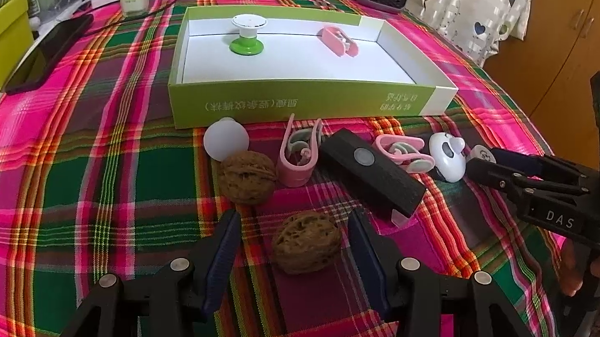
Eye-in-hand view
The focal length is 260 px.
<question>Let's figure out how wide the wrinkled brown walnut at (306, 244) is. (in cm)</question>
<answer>2.9 centimeters.</answer>
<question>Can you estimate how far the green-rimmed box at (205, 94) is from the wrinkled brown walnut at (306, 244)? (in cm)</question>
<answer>10.0 centimeters.</answer>
